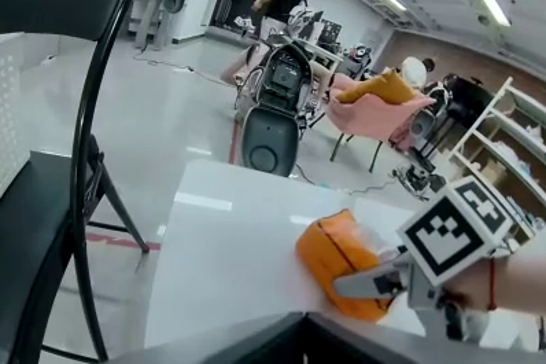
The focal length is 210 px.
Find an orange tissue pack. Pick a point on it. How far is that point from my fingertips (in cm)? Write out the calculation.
Where the fingertips would meet: pixel (315, 305), depth: about 11.0 cm
Orange tissue pack: pixel (332, 247), depth: about 25.7 cm
Forward = object depth - fingertip depth = 25.7 - 11.0 = 14.7 cm
Right of the fingertips: about 3.2 cm
Down from the fingertips: about -0.6 cm
Total distance = sqrt(forward^2 + right^2 + down^2) = sqrt(14.7^2 + 3.2^2 + (-0.6)^2) = 15.1 cm
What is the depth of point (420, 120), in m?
2.81
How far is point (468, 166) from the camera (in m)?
2.43
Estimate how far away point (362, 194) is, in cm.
150.1
